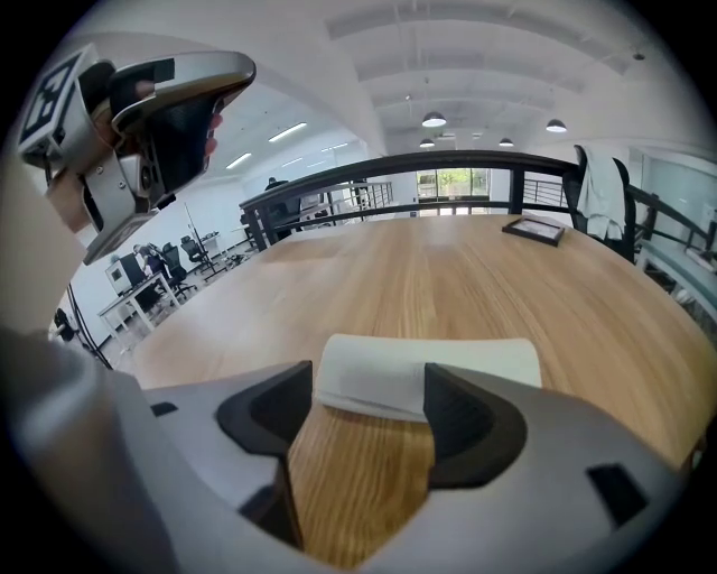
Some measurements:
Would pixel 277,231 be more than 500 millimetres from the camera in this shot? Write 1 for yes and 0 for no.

1

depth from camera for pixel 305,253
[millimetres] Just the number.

502

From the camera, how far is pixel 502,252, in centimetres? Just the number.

29.9

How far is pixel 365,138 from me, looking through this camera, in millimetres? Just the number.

3537

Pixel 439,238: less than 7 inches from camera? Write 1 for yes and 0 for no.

0

